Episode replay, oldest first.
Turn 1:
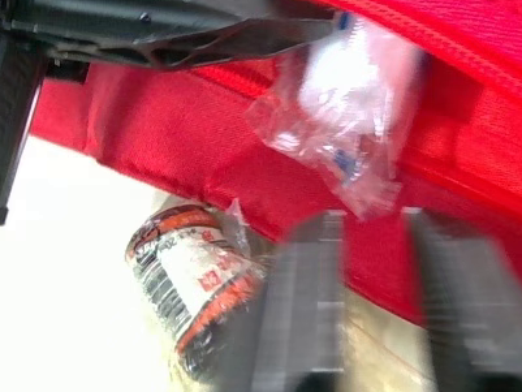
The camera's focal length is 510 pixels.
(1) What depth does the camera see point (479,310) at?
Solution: The distance between the lens and point (479,310) is 62 millimeters.
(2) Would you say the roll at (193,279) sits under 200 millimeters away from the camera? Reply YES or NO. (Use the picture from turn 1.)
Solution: YES
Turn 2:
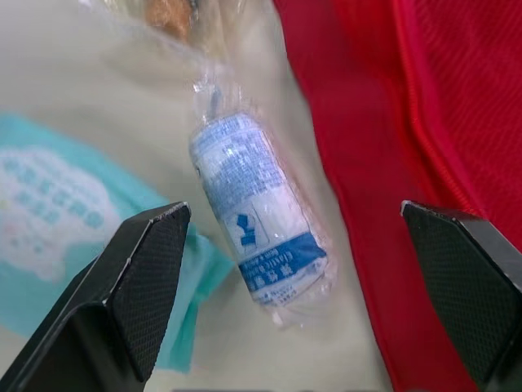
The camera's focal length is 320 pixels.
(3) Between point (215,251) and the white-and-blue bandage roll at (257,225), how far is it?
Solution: In the real scene, the white-and-blue bandage roll at (257,225) and point (215,251) are separated by 19 millimeters, point to point.
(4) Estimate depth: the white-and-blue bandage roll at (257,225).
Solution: In this image, the depth of the white-and-blue bandage roll at (257,225) is roughly 100 millimeters.
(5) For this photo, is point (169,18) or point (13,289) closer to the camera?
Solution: Comparing point (169,18) and point (13,289), the smaller distance from the camera belongs to point (13,289).
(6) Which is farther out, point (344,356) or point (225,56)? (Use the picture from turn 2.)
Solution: In terms of distance to the camera, between point (344,356) and point (225,56) the larger belongs to point (225,56).
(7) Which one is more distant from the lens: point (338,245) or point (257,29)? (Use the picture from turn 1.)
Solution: Comparing point (257,29) and point (338,245), the more distant object is point (257,29).
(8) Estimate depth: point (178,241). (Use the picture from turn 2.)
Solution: Along the camera's viewing axis, point (178,241) is 95 millimeters out.
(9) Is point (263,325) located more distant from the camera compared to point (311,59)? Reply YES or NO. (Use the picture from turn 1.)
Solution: NO
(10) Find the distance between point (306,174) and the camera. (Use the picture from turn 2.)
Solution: Point (306,174) has a depth from the camera of 124 millimeters.
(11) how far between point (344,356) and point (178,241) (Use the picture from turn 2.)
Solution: distance from point (344,356) to point (178,241) is roughly 68 millimeters
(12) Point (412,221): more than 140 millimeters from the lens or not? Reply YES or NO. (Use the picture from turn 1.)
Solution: NO
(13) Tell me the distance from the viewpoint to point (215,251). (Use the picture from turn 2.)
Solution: The depth at point (215,251) is 108 millimeters.
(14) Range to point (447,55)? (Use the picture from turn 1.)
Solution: The camera sees point (447,55) at a depth of 79 millimeters.
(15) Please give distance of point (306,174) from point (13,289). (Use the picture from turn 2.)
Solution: Point (306,174) and point (13,289) sit about 99 millimeters from each other.
